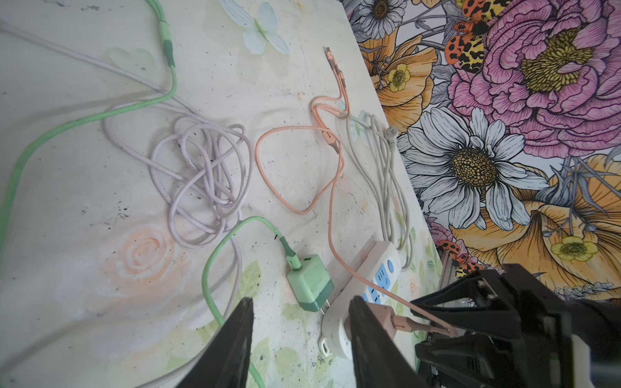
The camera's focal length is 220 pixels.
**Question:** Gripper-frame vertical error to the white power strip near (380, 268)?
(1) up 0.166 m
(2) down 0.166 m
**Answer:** 2

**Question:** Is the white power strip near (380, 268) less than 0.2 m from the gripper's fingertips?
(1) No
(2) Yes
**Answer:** 1

